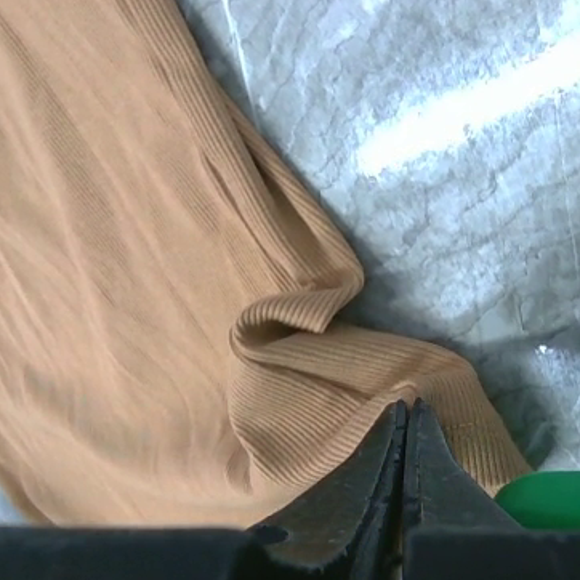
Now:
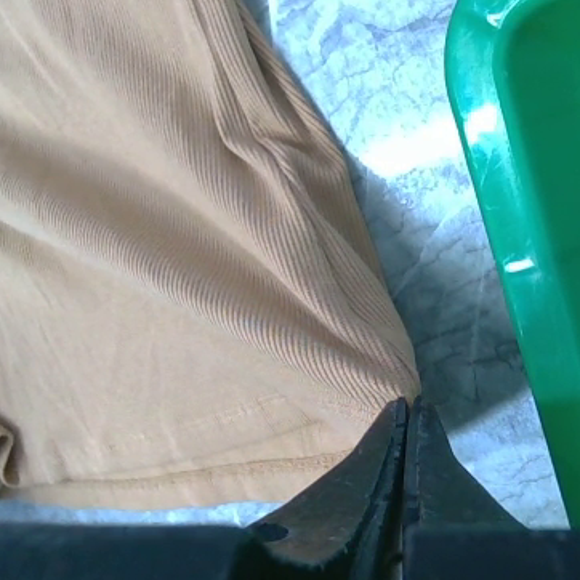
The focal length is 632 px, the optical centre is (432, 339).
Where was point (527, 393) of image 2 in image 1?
out of view
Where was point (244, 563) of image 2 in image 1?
on the gripper
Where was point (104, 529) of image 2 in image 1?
on the gripper
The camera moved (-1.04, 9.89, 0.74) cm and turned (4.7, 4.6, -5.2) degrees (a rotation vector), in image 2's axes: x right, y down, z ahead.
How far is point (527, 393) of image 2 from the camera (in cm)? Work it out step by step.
In image 1: out of view, so can't triangulate
Depth by eye ≈ 18.8 cm
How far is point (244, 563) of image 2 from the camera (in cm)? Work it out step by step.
In image 1: it moves with the camera, so can't triangulate
Depth by eye ≈ 3.6 cm
